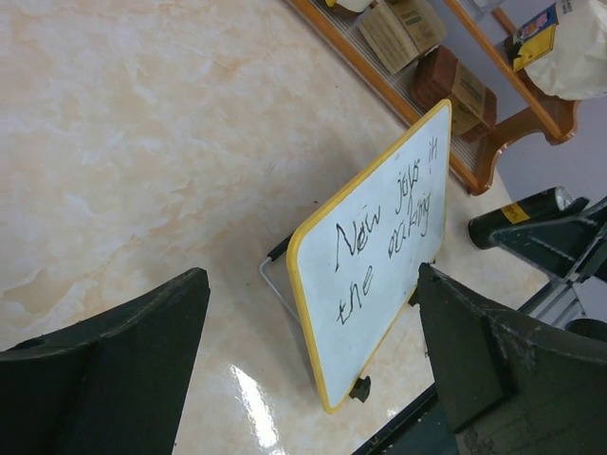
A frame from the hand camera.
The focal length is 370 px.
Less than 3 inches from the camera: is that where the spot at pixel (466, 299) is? no
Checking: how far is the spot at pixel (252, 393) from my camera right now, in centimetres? 33.5 centimetres
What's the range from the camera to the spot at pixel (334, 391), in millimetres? 336 millimetres
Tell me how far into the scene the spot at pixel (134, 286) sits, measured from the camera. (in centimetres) 31.1 centimetres
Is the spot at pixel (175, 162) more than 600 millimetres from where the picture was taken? no
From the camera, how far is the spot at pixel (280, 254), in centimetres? 39.2 centimetres
